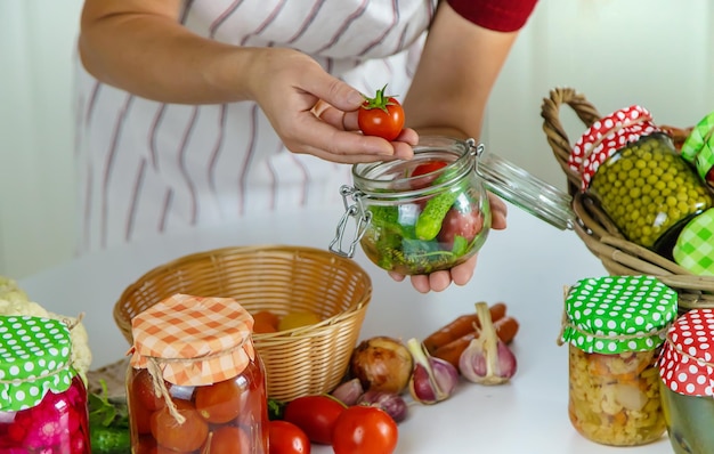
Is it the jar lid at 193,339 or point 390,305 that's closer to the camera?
jar lid at 193,339

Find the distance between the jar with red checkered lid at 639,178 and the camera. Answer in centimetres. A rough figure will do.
145

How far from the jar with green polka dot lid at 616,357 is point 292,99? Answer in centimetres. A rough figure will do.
35

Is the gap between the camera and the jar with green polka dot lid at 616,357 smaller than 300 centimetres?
yes

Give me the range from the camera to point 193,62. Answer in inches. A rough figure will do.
58

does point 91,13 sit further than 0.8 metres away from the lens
yes

